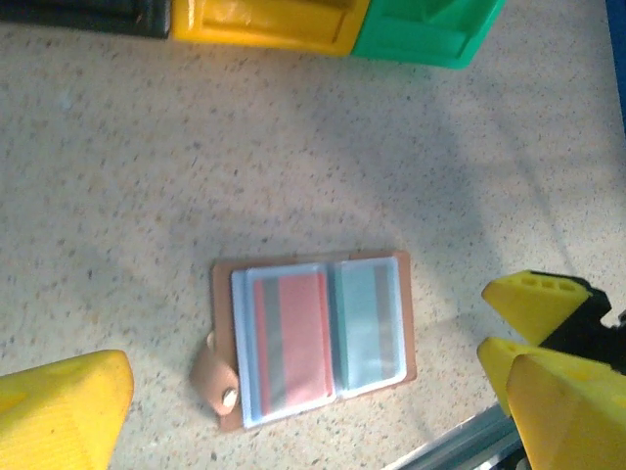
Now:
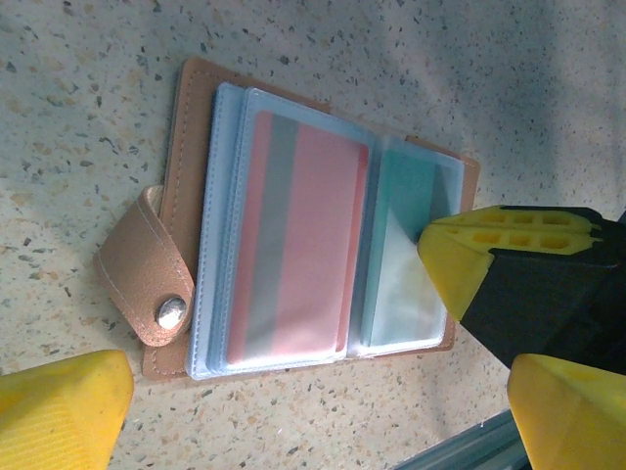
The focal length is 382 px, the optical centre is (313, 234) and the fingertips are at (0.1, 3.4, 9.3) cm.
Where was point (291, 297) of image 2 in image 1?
[292, 373]
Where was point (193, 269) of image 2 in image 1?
[236, 371]
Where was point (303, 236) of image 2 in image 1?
[293, 338]
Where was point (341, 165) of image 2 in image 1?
[308, 290]
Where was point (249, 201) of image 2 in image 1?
[259, 329]
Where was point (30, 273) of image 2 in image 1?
[161, 389]
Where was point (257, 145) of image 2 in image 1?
[257, 298]
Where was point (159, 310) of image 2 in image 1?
[224, 396]
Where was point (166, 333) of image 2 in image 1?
[229, 407]
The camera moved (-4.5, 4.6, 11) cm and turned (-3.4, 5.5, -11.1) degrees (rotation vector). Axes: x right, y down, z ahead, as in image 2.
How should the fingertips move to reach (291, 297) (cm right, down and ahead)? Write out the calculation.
In image 1: (292, 373)
Lens distortion: small
Corrected for the turn = (292, 373) rotated by (3.4, -5.5, 11.1) degrees = (232, 340)
Parallax in x = 232 - 291 = -59 px
Pixels from centre = 232 - 313 = -81 px
Depth = (focal length · move right - pixels from centre · move ahead) / parallax = (382 · (-4.5) - (-81) · 11) / (-59) = (-1719 - (-891)) / (-59) = -828 / (-59) = 14.0 cm
Right of the camera = (x - centre x) · depth / focal length = (291 - 313) · 14.0 / 382 = -0.8 cm
Down from the camera = (y - centre y) · depth / focal length = (297 - 234) · 14.0 / 382 = 2.3 cm
From the fingertips = (right, down, depth) - fingertips = (-0.8, 2.3, 14.0) - (0.1, 3.4, 9.3) = (-0.9, -1.1, 4.7) cm
Between the fingers? no
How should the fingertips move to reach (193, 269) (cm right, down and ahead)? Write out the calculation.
In image 1: (236, 371)
Lens distortion: small
Corrected for the turn = (236, 371) rotated by (3.4, -5.5, 11.1) degrees = (176, 328)
Parallax in y = 328 - 269 = 59 px
Pixels from centre = 328 - 234 = 94 px
Depth = (focal length · move down - pixels from centre · move ahead) / parallax = (382 · 4.6 - 94 · 11) / 59 = (1757.2 - 1034) / 59 = 723.2 / 59 = 12.3 cm
Right of the camera = (x - centre x) · depth / focal length = (193 - 313) · 12.3 / 382 = -3.9 cm
Down from the camera = (y - centre y) · depth / focal length = (269 - 234) · 12.3 / 382 = 1.1 cm
From the fingertips = (right, down, depth) - fingertips = (-3.9, 1.1, 12.3) - (0.1, 3.4, 9.3) = (-4.0, -2.3, 3.0) cm
Between the fingers? no
